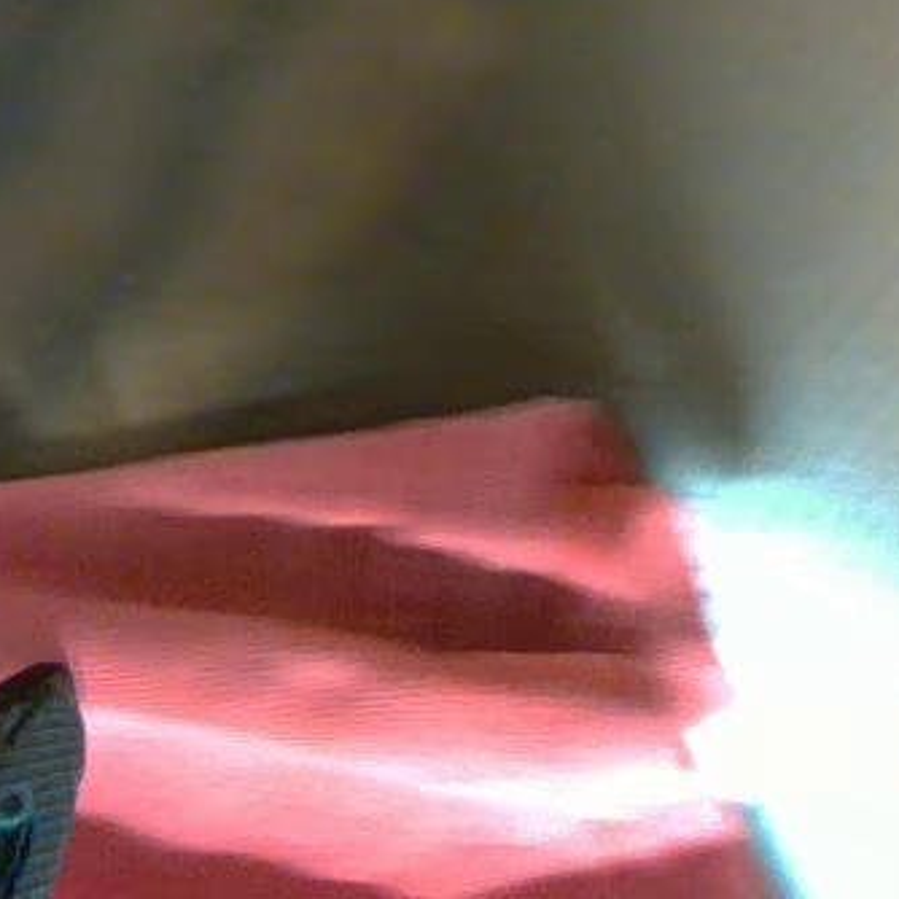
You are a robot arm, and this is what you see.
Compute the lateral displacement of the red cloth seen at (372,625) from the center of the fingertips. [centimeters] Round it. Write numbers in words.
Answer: left: two centimetres
